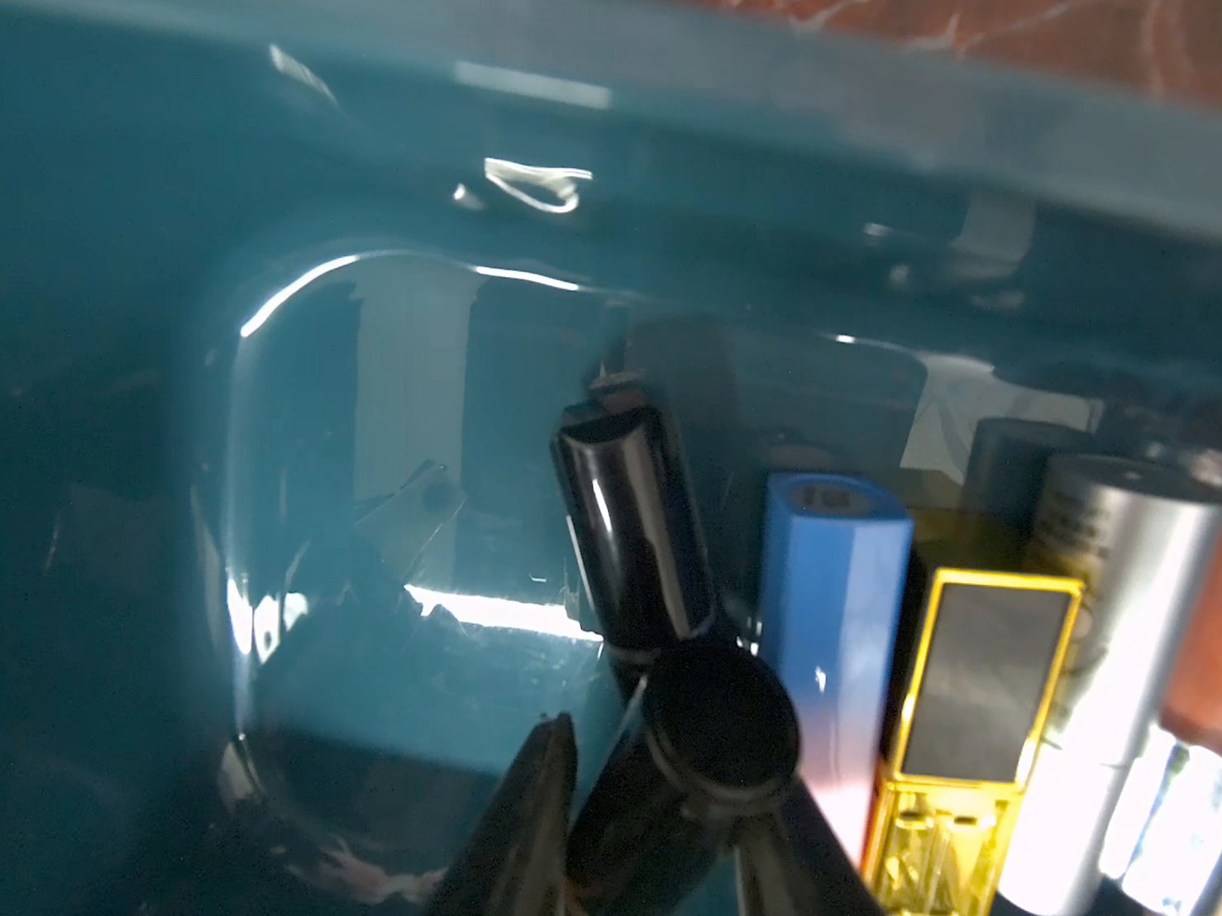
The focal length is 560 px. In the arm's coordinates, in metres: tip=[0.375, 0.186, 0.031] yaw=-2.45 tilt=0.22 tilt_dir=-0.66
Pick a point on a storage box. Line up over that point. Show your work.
Storage box: pixel (131, 273)
Spot straight below the gripper: (652, 744)
Error right in the image ≈ -0.073 m
Error up in the image ≈ 0.072 m
Image right, in the arm's axes = (cos(yaw), sin(yaw)) = (cos(-2.45), sin(-2.45)) = (-0.770, -0.638)
Image up, in the arm's axes = (-sin(yaw), cos(yaw)) = (0.638, -0.770)
Move = error right · image right + error up · image up = -0.073 · (-0.770, -0.638) + 0.072 · (0.638, -0.770) = (0.102, -0.009) m
New position = tip + move = (0.375, 0.186) + (0.102, -0.009) = (0.477, 0.177) m
Distance to move = √(0.102² + (-0.009)²) = 0.102 m
Lined up before moving (within 0.02 m)? 0.102 ≥ 0.02, so no
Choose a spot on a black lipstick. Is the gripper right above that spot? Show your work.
Black lipstick: pixel (719, 719)
Spot straight below the gripper: (652, 744)
Error right in the image ≈ 0.009 m
Error up in the image ≈ 0.024 m
Image right, in the arm's axes = (cos(yaw), sin(yaw)) = (cos(-2.45), sin(-2.45)) = (-0.770, -0.638)
Image up, in the arm's axes = (-sin(yaw), cos(yaw)) = (0.638, -0.770)
Move = error right · image right + error up · image up = 0.009 · (-0.770, -0.638) + 0.024 · (0.638, -0.770) = (0.008, -0.024) m
New position = tip + move = (0.375, 0.186) + (0.008, -0.024) = (0.383, 0.162) m
Distance to move = √(0.008² + (-0.024)²) = 0.025 m
Lined up (within 0.02 m)? 0.025 ≥ 0.02, so no
